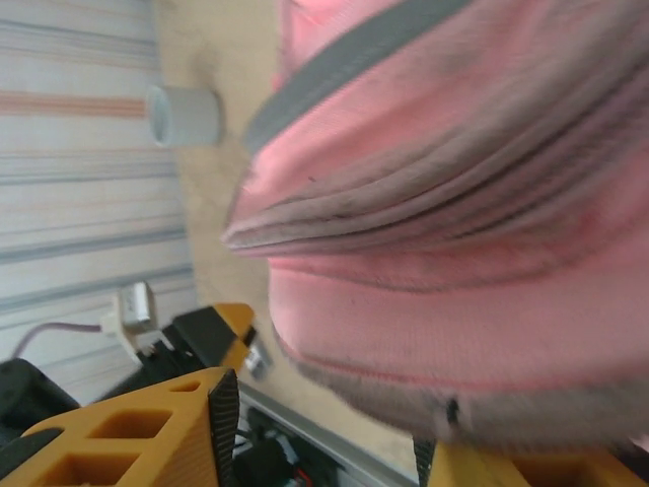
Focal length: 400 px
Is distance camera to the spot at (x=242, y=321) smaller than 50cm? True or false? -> True.
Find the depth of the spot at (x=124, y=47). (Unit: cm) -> 69cm.
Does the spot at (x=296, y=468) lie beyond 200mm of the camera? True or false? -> True.
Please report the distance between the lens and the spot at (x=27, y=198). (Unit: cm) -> 61cm.
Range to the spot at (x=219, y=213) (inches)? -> 23in.
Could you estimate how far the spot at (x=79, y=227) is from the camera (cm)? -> 65cm.
